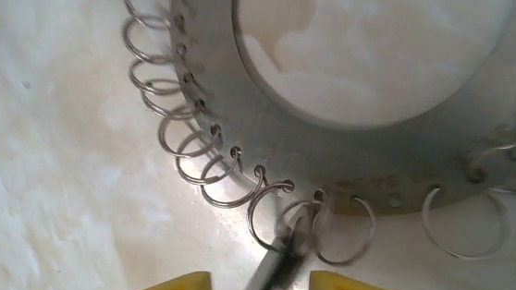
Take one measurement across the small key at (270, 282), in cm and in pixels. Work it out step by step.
Real span ≈ 1.2 cm
Endpoints: (254, 273), (283, 289)
Span in the image = sqrt((283 - 254)^2 + (289 - 273)^2) = 33 px
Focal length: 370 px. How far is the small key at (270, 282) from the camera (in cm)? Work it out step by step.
Distance = focal length * real span / span in the image = 370 * 1.2 / 33 = 13.5 cm
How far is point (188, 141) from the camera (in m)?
0.143
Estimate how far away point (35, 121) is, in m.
0.178
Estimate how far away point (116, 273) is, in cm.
16.1
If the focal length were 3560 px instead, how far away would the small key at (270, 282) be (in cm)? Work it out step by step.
Distance = focal length * real span / span in the image = 3560 * 1.2 / 33 = 129.5 cm
